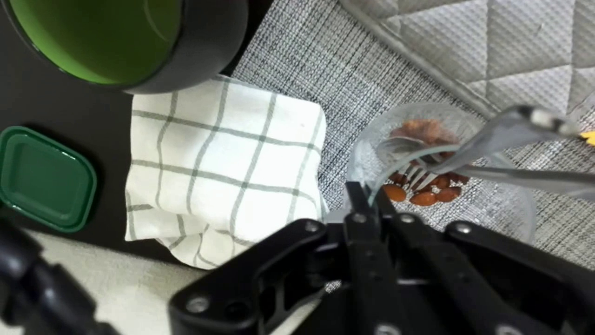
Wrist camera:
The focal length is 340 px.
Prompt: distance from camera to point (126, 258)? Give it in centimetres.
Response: 34.1

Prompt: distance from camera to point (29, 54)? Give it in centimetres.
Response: 27.7

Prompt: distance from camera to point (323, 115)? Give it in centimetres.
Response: 25.9

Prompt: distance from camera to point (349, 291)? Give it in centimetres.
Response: 9.0

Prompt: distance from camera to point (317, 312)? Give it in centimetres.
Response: 8.6

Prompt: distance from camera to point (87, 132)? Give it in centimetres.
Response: 29.8

